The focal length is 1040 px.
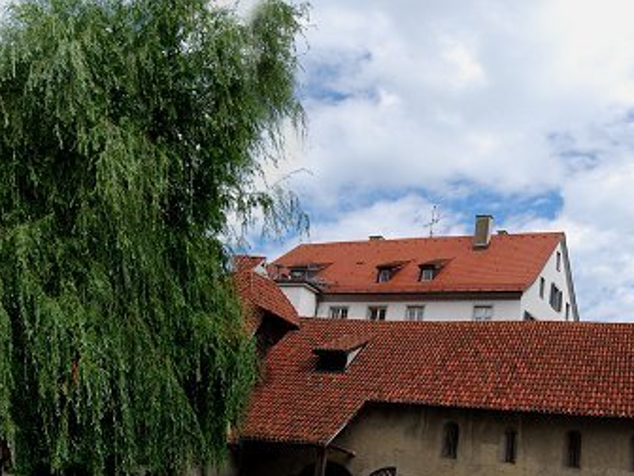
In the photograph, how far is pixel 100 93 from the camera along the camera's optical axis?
1521 cm

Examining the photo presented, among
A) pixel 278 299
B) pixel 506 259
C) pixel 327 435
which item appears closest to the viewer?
pixel 327 435

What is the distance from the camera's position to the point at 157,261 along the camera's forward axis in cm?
1571

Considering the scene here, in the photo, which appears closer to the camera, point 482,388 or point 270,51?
point 270,51

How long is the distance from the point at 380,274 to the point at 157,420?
2523 cm

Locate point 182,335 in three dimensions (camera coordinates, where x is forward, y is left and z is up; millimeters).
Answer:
(16265, 2112, -1525)

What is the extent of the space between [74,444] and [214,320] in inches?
115

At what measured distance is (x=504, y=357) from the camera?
2356 centimetres

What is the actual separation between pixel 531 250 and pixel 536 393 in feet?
56.9

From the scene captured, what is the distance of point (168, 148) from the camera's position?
16.2 m

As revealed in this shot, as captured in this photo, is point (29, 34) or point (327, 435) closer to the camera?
point (29, 34)

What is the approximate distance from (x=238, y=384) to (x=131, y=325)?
2.30 meters

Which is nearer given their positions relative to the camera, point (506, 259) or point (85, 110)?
point (85, 110)

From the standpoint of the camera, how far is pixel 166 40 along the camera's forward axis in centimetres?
1622

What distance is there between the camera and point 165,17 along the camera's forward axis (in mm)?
16066

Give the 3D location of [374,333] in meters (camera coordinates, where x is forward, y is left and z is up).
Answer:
(26.56, -1.48, -2.45)

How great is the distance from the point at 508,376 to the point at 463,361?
1.40 metres

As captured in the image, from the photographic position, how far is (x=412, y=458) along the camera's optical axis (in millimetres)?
22827

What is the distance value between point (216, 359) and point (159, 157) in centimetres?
330

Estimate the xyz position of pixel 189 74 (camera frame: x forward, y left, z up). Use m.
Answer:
(16.21, 1.97, 2.53)

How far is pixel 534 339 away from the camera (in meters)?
24.1

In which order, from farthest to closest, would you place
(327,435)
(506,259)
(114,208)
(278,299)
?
(506,259), (278,299), (327,435), (114,208)

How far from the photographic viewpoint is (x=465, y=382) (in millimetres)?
22967
